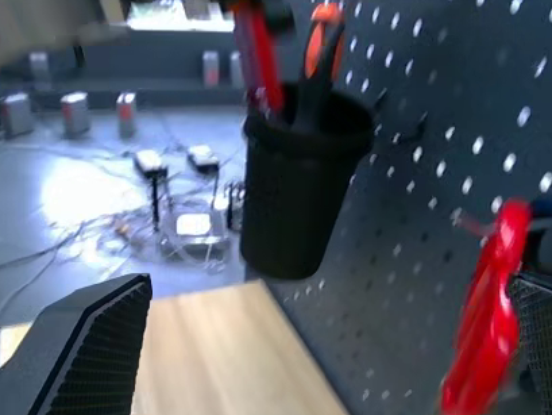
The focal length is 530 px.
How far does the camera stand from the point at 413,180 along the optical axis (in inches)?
13.51

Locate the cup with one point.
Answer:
(296, 188)

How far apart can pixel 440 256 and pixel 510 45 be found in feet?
0.42

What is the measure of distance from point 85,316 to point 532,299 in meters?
0.08

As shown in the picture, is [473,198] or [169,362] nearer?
[473,198]

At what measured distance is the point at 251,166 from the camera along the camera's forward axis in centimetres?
35.7

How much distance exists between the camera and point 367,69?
38.0 centimetres

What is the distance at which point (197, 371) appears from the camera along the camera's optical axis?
19.16 inches

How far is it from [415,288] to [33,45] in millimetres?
269

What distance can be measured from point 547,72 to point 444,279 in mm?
134

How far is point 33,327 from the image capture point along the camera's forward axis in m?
0.07

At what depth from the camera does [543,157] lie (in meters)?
0.25

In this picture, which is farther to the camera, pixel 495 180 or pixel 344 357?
pixel 344 357

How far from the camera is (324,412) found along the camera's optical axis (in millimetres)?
455

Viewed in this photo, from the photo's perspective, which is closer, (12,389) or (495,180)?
(12,389)

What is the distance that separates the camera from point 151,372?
0.48 metres

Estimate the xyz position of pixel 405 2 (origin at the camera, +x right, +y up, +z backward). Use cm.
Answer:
(8.0, 12.7, -33.4)

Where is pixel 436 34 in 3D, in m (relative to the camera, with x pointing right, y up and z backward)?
(0.093, 0.099, -0.311)
